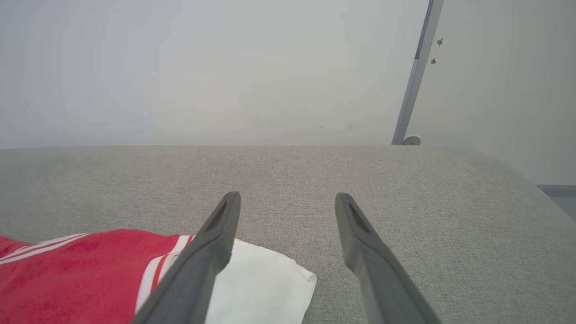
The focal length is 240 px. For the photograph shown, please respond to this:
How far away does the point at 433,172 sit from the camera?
0.33 m

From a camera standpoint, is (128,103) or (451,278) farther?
(128,103)

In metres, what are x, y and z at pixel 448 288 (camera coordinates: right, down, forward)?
(0.130, 0.103, 0.199)

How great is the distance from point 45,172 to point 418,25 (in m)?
0.64

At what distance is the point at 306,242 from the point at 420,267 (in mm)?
101

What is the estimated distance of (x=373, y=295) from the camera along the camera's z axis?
68 millimetres

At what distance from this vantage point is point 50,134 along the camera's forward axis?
540 millimetres

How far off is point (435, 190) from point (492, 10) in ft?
1.38

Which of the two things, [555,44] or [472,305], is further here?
[555,44]

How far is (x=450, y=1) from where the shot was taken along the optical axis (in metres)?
0.44

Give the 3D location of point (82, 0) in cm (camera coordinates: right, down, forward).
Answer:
(-35.0, -27.4, 38.8)

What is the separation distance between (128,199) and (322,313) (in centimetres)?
24.3

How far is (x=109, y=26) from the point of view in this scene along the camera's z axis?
0.41m

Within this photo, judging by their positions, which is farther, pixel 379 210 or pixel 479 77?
pixel 479 77

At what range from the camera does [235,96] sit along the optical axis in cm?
49.5

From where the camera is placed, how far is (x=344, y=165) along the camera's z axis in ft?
1.10

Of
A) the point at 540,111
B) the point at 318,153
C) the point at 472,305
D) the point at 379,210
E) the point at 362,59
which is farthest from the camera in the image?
the point at 540,111

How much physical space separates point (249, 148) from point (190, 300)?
32.4 cm

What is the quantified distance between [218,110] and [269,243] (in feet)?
1.19

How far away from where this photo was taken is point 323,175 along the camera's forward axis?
0.32 metres

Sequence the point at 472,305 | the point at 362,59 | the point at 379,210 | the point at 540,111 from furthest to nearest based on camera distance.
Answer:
the point at 540,111
the point at 362,59
the point at 379,210
the point at 472,305

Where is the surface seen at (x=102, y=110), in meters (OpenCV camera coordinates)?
(-0.396, -0.110, 0.507)

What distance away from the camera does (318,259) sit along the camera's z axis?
0.22 meters
